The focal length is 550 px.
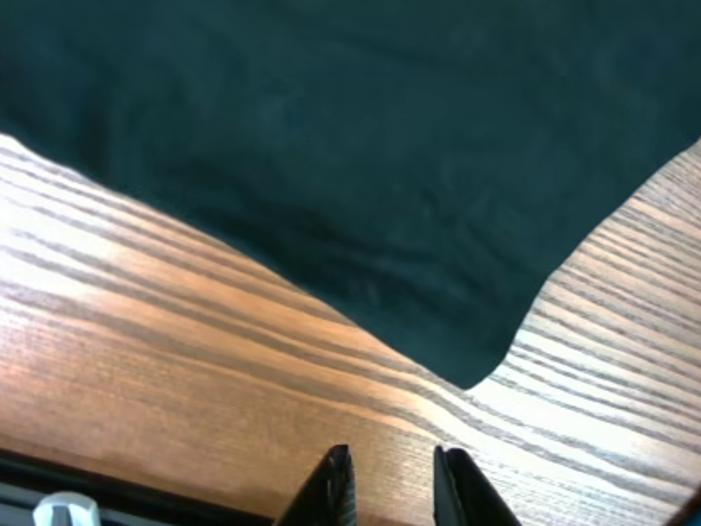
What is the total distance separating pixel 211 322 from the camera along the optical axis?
0.830ft

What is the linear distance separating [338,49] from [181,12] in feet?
0.185

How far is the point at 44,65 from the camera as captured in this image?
0.208 m

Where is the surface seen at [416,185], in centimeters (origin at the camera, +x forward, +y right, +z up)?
(22.3, 2.7, 3.2)

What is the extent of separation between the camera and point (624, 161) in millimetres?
217

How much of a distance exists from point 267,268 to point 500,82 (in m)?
0.120

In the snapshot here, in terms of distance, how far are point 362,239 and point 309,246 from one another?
2.2 centimetres

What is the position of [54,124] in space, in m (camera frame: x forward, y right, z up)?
(0.214, -0.108, 0.051)

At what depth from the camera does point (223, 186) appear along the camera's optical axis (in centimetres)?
22.2

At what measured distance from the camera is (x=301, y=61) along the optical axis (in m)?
0.207

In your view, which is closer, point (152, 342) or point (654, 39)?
point (654, 39)

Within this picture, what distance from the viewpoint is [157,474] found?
288 millimetres

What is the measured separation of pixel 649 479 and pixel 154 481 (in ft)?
0.870

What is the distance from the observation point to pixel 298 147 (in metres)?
0.218

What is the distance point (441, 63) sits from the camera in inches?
8.08

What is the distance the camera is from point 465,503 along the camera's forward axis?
0.229 ft

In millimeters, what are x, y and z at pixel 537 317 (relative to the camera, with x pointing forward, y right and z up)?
(248, 88, -25)

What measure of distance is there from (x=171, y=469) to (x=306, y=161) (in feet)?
0.575

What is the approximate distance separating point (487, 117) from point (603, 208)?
0.066 m

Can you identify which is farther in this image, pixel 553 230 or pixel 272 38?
pixel 553 230

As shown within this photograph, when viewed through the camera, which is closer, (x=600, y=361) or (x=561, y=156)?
(x=561, y=156)
